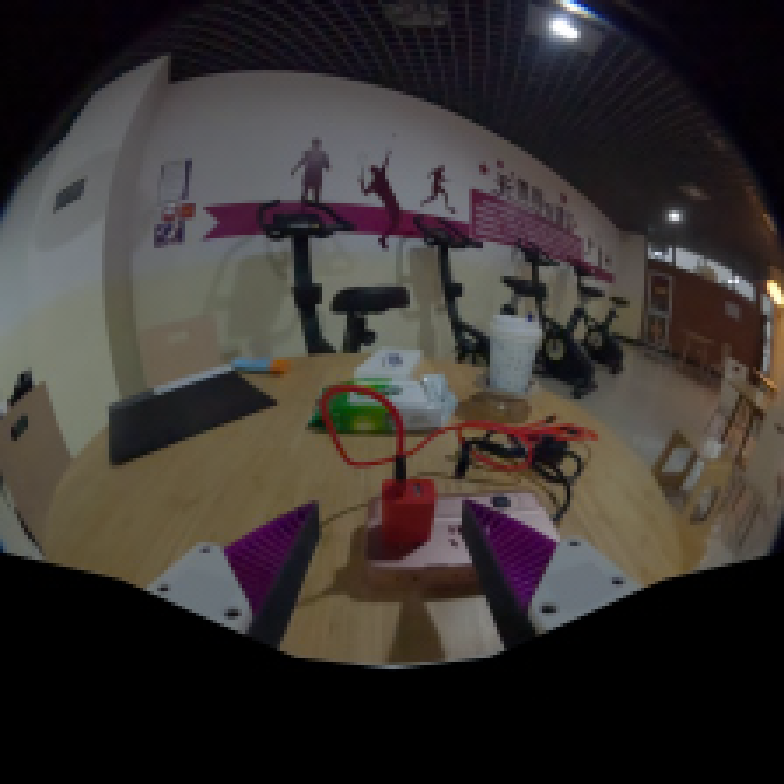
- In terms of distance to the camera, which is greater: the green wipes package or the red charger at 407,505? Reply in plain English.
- That would be the green wipes package.
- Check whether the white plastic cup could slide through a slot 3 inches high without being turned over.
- No
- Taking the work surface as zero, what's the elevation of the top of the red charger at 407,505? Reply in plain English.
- It reaches 3.0 inches.
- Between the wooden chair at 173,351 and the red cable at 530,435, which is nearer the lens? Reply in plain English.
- Going with the red cable.
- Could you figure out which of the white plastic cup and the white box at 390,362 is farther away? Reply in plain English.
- The white box is more distant.
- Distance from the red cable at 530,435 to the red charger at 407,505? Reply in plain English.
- My estimate is 10.2 inches.
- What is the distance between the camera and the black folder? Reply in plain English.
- 15.0 inches from the camera.
